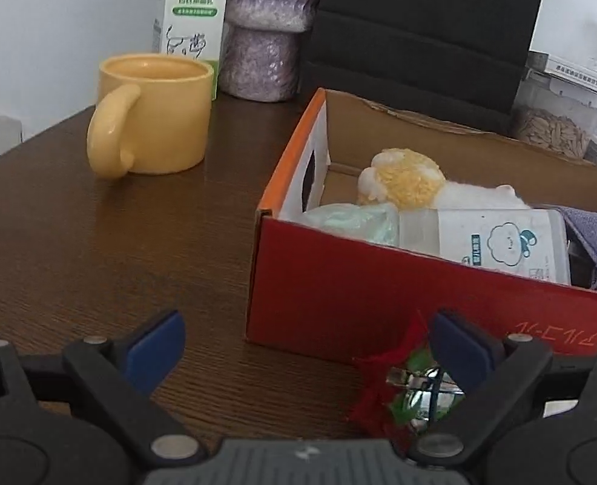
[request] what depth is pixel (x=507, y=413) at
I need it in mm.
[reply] 69 millimeters
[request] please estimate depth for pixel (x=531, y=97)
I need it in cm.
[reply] 47.8 centimeters
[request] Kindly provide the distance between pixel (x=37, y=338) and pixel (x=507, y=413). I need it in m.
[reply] 0.198 meters
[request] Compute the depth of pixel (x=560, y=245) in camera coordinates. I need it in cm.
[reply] 18.7 centimeters
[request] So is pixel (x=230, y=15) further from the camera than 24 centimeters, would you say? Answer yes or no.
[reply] yes
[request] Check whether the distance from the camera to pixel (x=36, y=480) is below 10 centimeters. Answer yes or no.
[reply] yes
